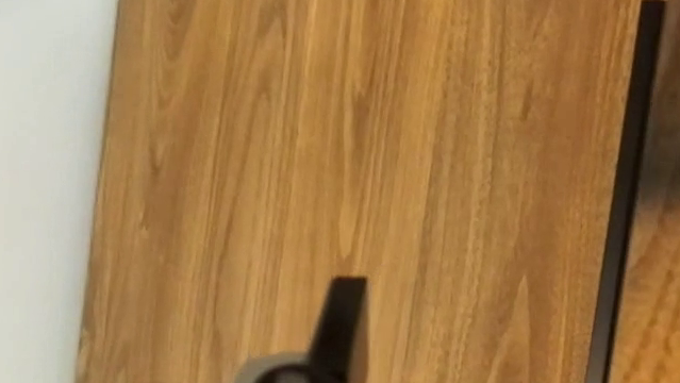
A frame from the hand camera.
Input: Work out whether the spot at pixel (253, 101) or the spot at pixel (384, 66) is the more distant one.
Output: spot at pixel (253, 101)
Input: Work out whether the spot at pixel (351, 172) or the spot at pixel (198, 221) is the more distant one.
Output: spot at pixel (198, 221)
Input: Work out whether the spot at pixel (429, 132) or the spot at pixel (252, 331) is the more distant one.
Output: spot at pixel (252, 331)
